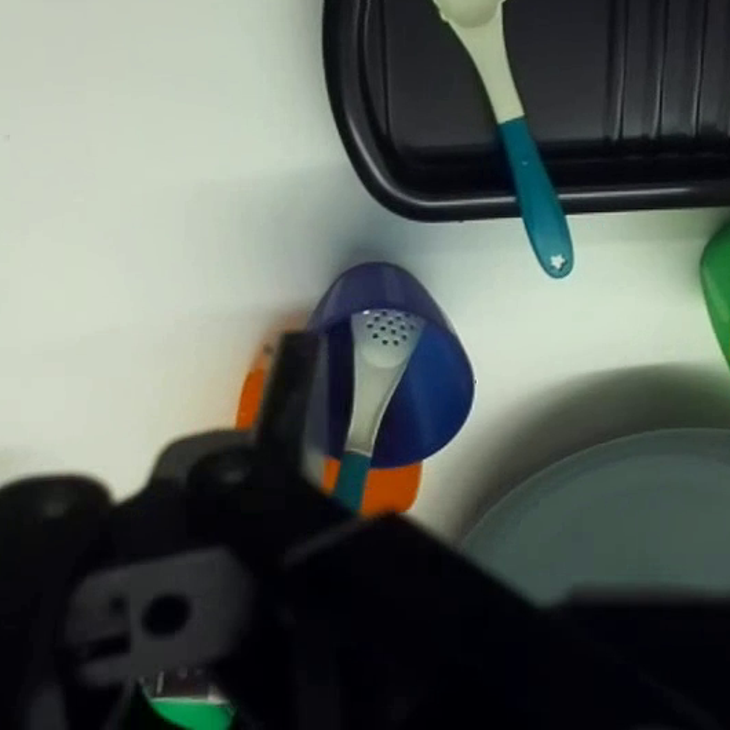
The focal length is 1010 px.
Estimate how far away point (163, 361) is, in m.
0.50
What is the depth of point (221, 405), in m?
0.51
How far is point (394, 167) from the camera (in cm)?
44.3
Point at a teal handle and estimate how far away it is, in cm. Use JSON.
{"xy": [539, 204], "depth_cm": 43.0}
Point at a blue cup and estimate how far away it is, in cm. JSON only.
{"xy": [373, 287], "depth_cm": 43.6}
